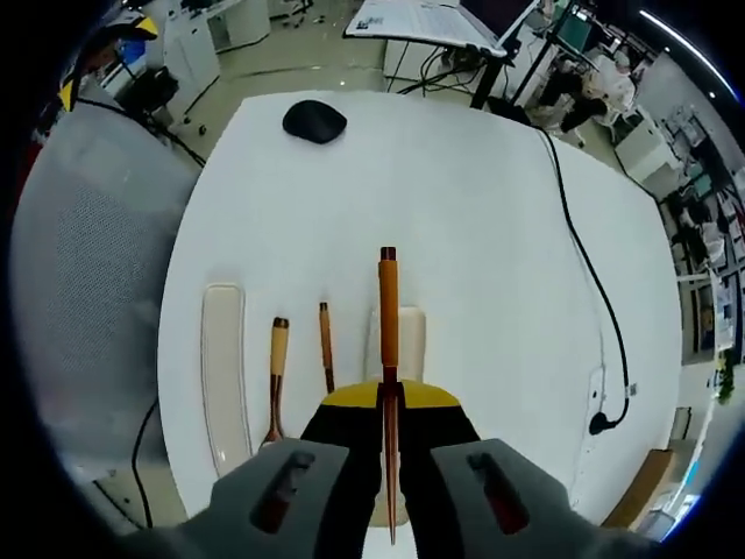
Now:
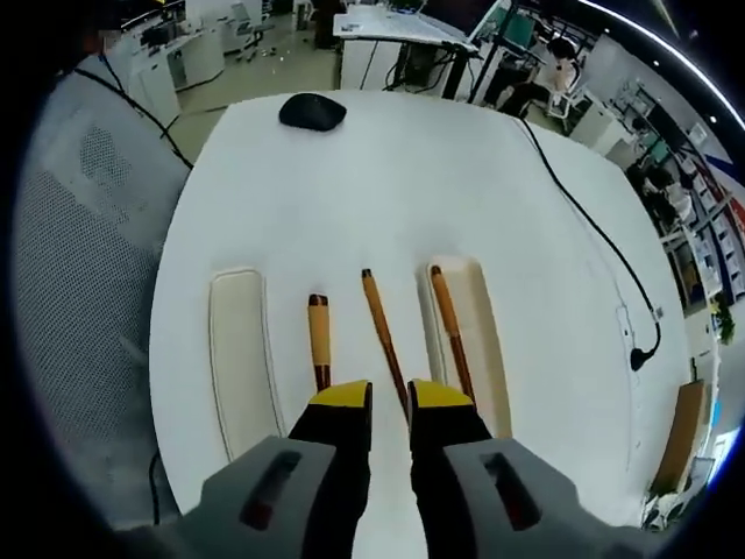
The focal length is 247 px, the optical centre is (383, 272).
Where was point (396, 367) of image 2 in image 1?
[333, 390]
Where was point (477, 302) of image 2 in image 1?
[420, 351]
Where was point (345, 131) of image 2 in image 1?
[345, 143]
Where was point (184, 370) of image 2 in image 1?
[181, 356]
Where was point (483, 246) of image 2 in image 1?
[449, 292]
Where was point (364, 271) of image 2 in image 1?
[322, 304]
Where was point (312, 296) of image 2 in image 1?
[277, 318]
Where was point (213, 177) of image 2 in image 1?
[216, 187]
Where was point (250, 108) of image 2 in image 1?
[259, 109]
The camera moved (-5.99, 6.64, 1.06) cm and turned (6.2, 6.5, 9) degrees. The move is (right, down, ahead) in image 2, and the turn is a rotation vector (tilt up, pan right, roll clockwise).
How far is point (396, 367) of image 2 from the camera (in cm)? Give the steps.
Same point in image 1: (333, 390)
Lens distortion: too large to triangulate
Depth ≈ 18.0 cm
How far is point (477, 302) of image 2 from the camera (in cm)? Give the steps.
Same point in image 1: (420, 351)
Lens distortion: small
Corrected for the turn = (420, 351) rotated by (-6.2, -6.5, -9) degrees = (407, 375)
Disparity in y = 375 − 302 = 73 px
Pixels from centre = 375 − 272 = 103 px
Depth = (focal length × move down − pixels from centre × move ahead) / disparity = (247 × 6.64 − 103 × 1.06) / 73 = (1640.08 − 109.18) / 73 = 1530.9 / 73 = 21.0 cm
